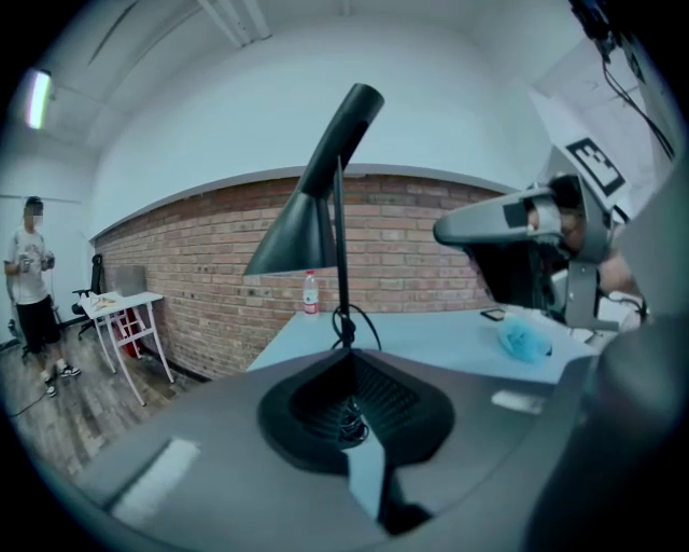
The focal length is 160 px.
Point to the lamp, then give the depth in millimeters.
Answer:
(313,210), 178 millimeters

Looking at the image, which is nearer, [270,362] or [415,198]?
[270,362]

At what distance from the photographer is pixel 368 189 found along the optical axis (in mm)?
707

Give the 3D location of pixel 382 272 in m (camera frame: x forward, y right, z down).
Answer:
(0.754, 0.181, -0.003)

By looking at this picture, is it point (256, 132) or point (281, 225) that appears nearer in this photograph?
point (281, 225)

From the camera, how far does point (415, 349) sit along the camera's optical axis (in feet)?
1.532

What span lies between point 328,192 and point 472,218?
0.500ft

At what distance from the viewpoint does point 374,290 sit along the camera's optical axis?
767 mm

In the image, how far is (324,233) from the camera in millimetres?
184

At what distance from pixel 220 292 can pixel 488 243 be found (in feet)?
3.663

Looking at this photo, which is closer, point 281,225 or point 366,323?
point 281,225

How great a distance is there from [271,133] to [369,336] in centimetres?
95.7

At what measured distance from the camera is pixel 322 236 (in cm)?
18.2

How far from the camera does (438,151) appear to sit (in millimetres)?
541

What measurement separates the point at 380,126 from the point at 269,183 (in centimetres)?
58.3

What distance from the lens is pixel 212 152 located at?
1.894ft

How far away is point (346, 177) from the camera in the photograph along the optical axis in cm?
70.3

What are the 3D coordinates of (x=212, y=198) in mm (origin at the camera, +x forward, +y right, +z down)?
(742, -764, -429)
